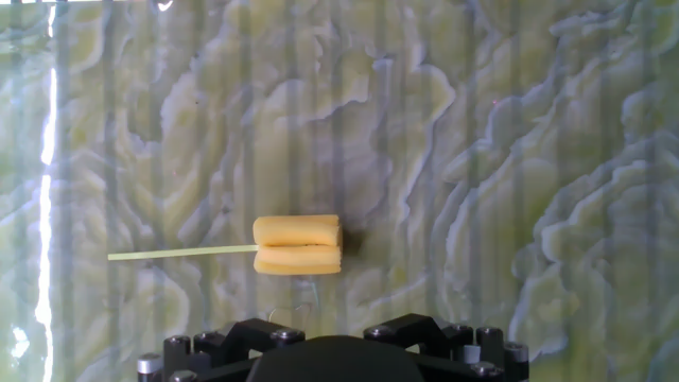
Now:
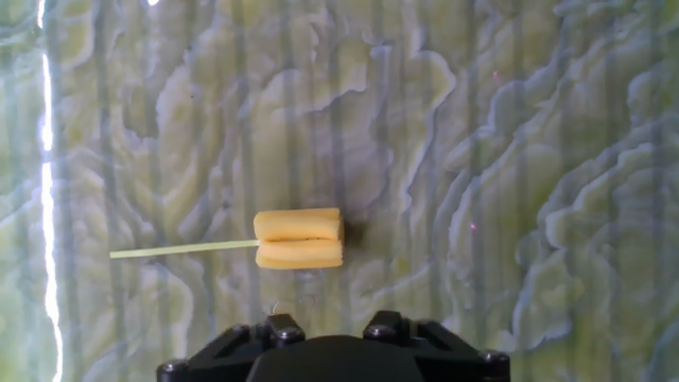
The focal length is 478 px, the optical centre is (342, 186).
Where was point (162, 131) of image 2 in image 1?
[166, 135]
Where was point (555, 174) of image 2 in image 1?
[551, 188]
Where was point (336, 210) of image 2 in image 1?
[335, 217]
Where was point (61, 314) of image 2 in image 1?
[53, 316]
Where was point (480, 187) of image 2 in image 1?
[477, 199]
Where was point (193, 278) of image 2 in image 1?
[190, 283]
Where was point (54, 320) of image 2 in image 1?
[46, 322]
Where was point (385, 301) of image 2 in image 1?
[382, 311]
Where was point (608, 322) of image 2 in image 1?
[604, 337]
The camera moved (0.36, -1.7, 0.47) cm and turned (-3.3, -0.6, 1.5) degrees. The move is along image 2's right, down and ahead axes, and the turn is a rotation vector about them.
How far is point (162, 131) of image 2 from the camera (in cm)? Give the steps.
Same point in image 1: (166, 135)
Lens distortion: small
With the camera's turn undone = (166, 135) rotated by (3.3, 0.6, -1.5) degrees = (169, 112)
Parallax in y = 112 − 131 = -19 px
Pixels from centre = 112 − 186 = -74 px
Depth = (focal length × move down − pixels from centre × move ahead) / parallax = (478 × (-1.7) − (-74) × 0.47) / (-19) = (-812.6 − (-34.78)) / (-19) = -777.82 / (-19) = 40.9 cm
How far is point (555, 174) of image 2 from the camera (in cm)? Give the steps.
Same point in image 1: (551, 188)
Lens distortion: small
With the camera's turn undone = (551, 188) rotated by (3.3, 0.6, -1.5) degrees = (557, 155)
Parallax in y = 155 − 174 = -19 px
Pixels from centre = 155 − 186 = -31 px
Depth = (focal length × move down − pixels from centre × move ahead) / parallax = (478 × (-1.7) − (-31) × 0.47) / (-19) = (-812.6 − (-14.57)) / (-19) = -798.03 / (-19) = 42.0 cm
